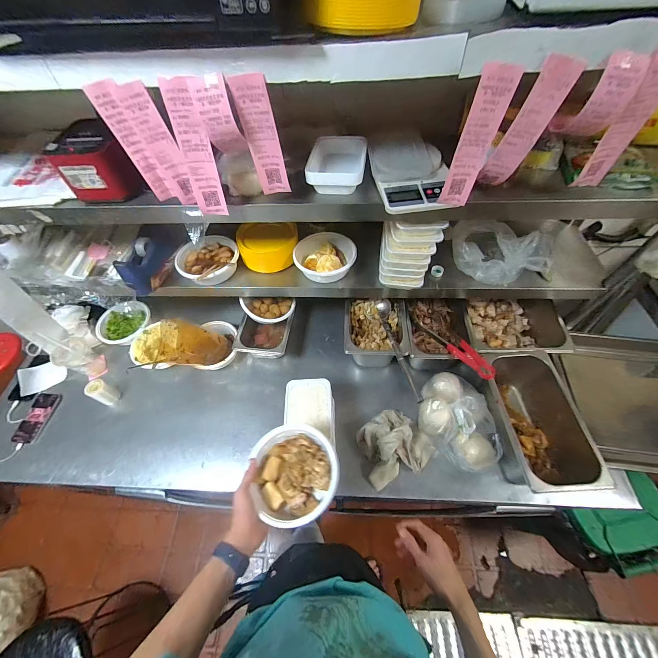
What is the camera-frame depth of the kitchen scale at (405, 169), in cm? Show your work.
Edge pixels: (371, 172), (448, 172)
True size across the view ≈ 15.8 cm
Apparent size = 448 − 371 = 77 px
Focal length ≈ 290 px
Depth = focal length × true size ÷ apparent size = 290 × 15.8 ÷ 77 = 59.5 cm
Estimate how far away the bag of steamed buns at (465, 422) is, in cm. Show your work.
Edge pixels: (423, 385), (499, 460)
True size across the view ≈ 27.8 cm
Apparent size = √((499 − 423)² + (460 − 385)²) = 107 px
Depth = focal length × true size ÷ apparent size = 290 × 27.8 ÷ 107 = 75.3 cm
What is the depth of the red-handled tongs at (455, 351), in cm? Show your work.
Edge pixels: (415, 319), (490, 380)
True size across the view ≈ 26.5 cm
Apparent size = √((490 − 415)² + (380 − 319)²) = 97 px
Depth = focal length × true size ÷ apparent size = 290 × 26.5 ÷ 97 = 79.2 cm
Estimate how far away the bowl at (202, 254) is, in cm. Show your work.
Edge pixels: (174, 259), (238, 259)
True size across the view ≈ 18.2 cm
Apparent size = 238 − 174 = 64 px
Depth = focal length × true size ÷ apparent size = 290 × 18.2 ÷ 64 = 82.5 cm
